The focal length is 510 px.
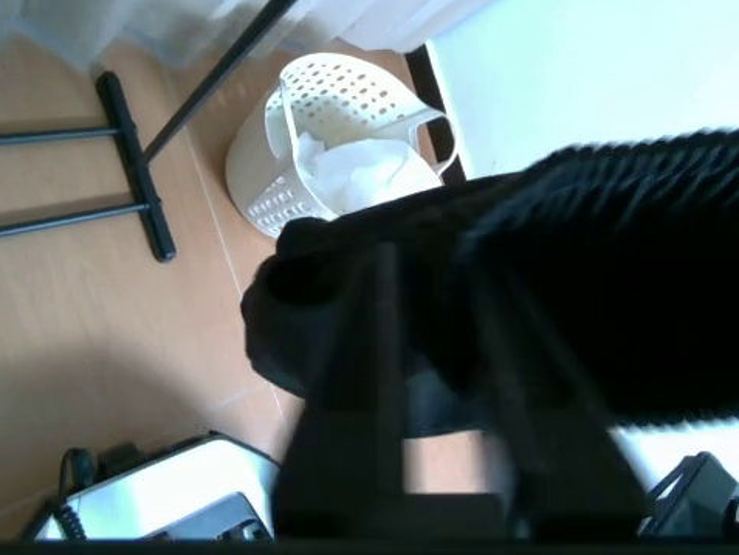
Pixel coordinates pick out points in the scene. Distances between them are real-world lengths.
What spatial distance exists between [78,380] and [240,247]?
0.45 m

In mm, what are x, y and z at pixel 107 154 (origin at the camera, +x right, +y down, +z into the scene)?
(-554, -262, 1084)

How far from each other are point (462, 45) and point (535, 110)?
0.32 meters

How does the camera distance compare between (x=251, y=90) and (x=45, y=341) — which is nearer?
(x=45, y=341)

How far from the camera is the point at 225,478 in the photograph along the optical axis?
857mm

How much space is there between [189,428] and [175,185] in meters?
0.54

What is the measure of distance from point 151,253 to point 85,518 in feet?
1.79

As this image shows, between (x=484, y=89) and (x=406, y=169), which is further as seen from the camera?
(x=484, y=89)

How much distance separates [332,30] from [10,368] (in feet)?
3.54

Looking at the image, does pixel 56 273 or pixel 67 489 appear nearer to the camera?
pixel 67 489

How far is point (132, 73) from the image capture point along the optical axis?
115.0 centimetres

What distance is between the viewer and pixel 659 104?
1.23 m

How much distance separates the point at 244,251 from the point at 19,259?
0.45 metres

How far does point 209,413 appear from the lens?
1110mm

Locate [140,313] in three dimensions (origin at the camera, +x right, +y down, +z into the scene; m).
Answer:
(-0.475, 0.076, 1.062)

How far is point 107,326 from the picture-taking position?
1019mm

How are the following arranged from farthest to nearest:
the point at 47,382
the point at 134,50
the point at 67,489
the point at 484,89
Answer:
the point at 484,89 → the point at 134,50 → the point at 47,382 → the point at 67,489

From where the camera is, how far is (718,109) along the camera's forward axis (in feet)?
3.77

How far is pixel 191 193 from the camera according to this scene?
3.879 ft

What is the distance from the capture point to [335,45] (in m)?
1.45

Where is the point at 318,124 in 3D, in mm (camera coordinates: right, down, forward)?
(-133, -405, 1343)

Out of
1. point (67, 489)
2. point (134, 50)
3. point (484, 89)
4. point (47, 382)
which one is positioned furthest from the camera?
point (484, 89)

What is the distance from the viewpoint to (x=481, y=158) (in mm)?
1635
